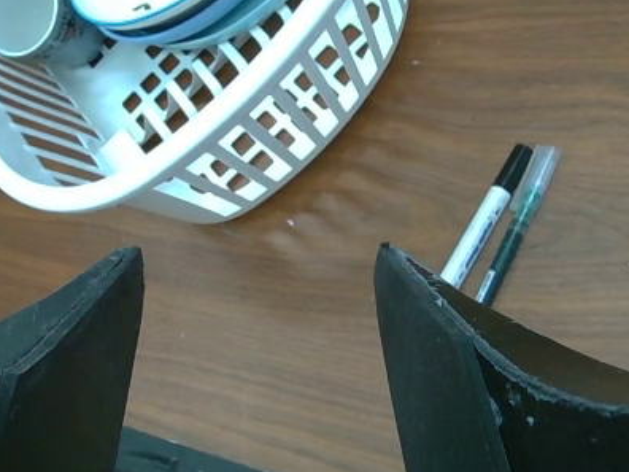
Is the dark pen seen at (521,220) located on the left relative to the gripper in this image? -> No.
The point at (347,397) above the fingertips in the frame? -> No.
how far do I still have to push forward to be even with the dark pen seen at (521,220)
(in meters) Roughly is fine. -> Roughly 0.14 m.
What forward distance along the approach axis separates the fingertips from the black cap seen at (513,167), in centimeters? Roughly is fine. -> Roughly 17 cm.
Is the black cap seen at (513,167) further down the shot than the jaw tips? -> No.
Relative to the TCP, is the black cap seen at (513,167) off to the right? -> Yes.
